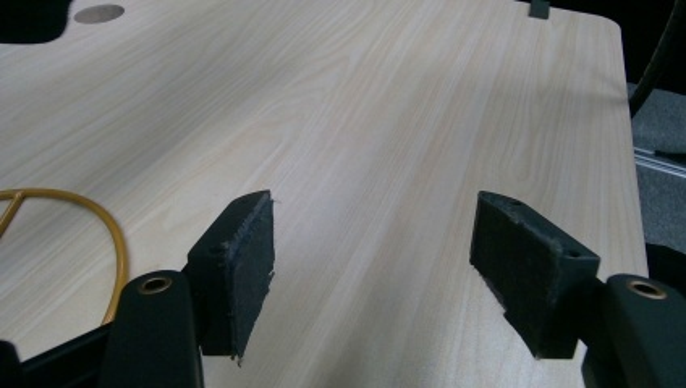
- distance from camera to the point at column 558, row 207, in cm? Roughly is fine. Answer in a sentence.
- The point at column 558, row 207 appears at a camera distance of 22 centimetres.
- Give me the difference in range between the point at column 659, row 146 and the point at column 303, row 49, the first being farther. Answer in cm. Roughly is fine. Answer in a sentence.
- Depth-wise, the point at column 659, row 146 exceeds the point at column 303, row 49 by 95 centimetres.
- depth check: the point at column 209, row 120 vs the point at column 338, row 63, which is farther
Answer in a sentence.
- Between the point at column 209, row 120 and the point at column 338, row 63, the one lying at greater depth is the point at column 338, row 63.
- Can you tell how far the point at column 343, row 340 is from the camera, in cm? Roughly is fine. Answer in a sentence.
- The point at column 343, row 340 lies at roughly 16 centimetres from the camera.
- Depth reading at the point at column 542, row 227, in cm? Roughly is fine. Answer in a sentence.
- The distance between the lens and the point at column 542, row 227 is 8 centimetres.
